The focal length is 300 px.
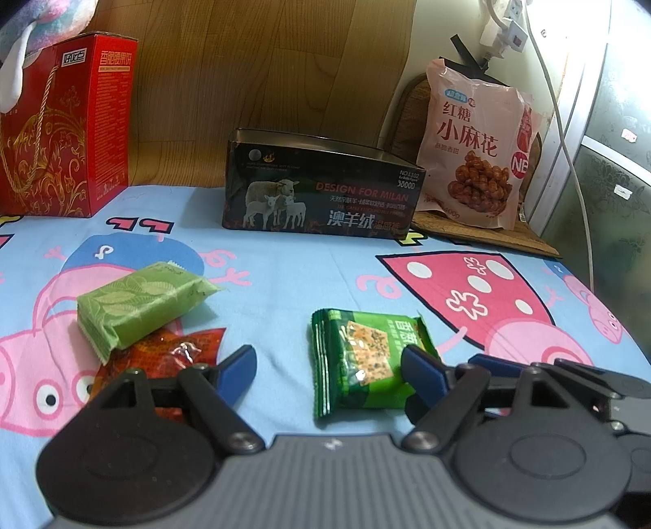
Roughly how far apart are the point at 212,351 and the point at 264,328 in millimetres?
43

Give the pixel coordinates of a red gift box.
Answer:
(65,121)

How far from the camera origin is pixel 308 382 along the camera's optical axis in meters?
0.157

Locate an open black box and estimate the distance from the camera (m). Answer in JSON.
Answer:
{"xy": [321, 195], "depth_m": 0.279}

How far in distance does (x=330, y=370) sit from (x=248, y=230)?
6.93 inches

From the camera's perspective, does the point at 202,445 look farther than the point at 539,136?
No

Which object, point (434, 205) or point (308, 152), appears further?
point (434, 205)

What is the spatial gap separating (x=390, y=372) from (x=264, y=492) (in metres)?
0.115

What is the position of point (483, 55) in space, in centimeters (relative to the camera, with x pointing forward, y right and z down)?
(35.7, 25.3, -37.8)

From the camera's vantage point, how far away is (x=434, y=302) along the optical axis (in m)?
0.243

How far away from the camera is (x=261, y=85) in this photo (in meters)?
0.324

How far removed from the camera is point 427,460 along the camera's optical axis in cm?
5.2

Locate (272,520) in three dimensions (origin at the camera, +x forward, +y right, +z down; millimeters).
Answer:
(37, -10, 39)

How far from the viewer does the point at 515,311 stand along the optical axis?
0.260m

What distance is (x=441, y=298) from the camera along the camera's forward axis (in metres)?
0.252

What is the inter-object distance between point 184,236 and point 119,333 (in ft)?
0.477

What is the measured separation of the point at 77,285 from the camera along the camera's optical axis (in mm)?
161

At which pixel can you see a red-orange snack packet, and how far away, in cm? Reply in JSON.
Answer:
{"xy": [162, 354], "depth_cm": 13.1}

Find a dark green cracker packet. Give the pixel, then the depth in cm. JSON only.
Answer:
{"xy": [366, 358], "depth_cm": 15.3}

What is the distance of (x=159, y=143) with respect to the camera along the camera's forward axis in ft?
1.095

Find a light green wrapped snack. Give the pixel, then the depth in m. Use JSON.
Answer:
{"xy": [138, 303], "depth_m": 0.131}

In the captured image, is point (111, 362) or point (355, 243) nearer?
point (111, 362)
